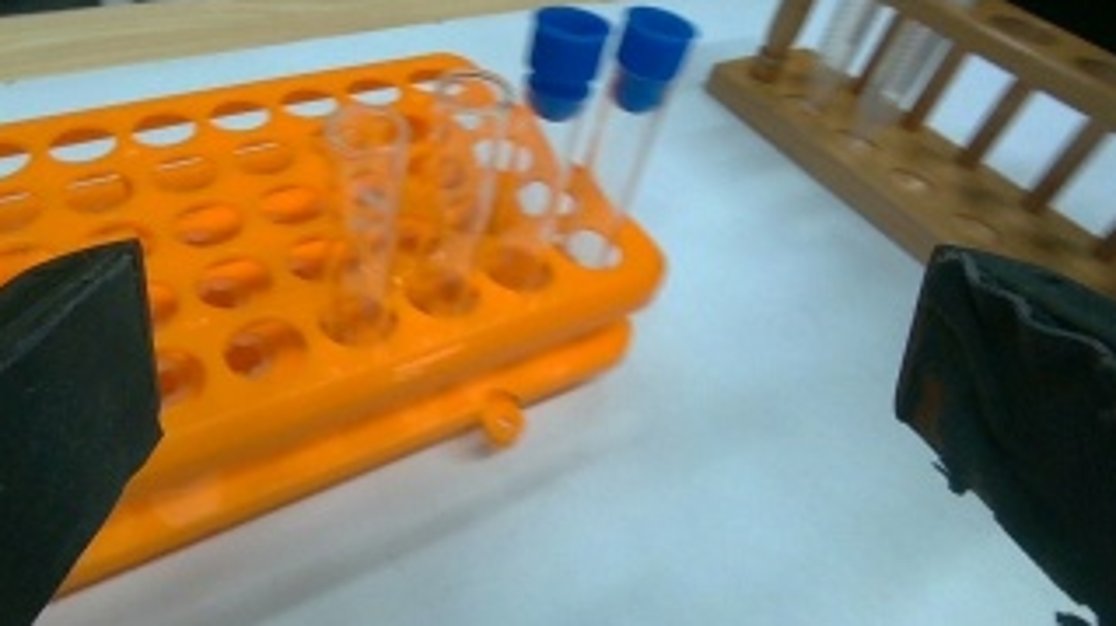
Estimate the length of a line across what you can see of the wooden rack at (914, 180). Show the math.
Actual size ≈ 9.3 cm
Opposite edges: (920, 258), (1036, 18)
Size in pixels = sqrt((1036 - 920)^2 + (258 - 18)^2) = 267 px
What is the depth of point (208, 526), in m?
0.172
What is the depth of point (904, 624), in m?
0.190
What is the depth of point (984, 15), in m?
0.269
